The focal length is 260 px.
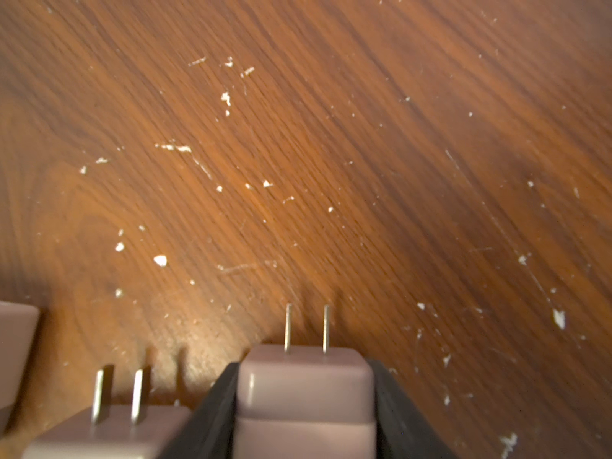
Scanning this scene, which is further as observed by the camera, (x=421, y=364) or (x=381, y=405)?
(x=421, y=364)

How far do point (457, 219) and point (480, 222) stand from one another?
0.01 m

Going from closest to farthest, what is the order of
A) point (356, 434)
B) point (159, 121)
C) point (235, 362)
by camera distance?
1. point (356, 434)
2. point (235, 362)
3. point (159, 121)

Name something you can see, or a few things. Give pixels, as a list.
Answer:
- pinkish plug [305,394]

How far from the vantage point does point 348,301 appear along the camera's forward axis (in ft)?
0.34

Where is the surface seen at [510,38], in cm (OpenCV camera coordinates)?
(10.5, -9.2, 14.1)

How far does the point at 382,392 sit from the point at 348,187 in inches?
2.88

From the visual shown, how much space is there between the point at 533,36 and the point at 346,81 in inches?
4.00

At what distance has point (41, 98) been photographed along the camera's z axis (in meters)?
0.12

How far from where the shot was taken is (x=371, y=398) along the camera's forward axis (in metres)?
0.08

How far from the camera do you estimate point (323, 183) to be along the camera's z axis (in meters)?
0.12

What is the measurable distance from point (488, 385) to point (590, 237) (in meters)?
0.08

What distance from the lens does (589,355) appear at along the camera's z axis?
10.7 cm

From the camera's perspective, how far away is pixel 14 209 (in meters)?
0.10

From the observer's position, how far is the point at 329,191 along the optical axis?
0.12 meters

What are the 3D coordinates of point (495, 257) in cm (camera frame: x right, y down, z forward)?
(7.9, 1.1, 11.4)

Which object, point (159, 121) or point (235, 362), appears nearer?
point (235, 362)

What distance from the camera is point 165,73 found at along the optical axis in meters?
0.12
